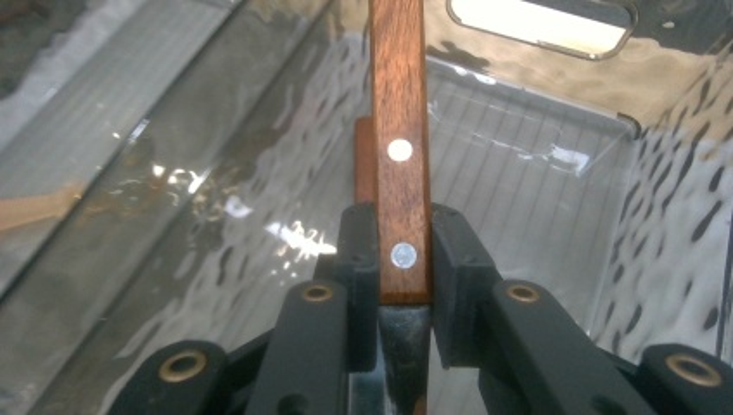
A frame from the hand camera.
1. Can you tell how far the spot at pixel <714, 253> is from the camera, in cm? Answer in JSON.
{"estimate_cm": 10.8}
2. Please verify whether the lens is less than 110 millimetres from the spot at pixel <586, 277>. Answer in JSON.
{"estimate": false}
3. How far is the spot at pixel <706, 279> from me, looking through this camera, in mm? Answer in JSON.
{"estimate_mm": 107}
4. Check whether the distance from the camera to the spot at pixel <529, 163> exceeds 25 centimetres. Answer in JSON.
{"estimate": false}
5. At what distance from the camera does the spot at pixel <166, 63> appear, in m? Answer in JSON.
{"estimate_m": 0.244}
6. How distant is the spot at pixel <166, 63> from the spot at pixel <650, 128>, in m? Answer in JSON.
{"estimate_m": 0.284}
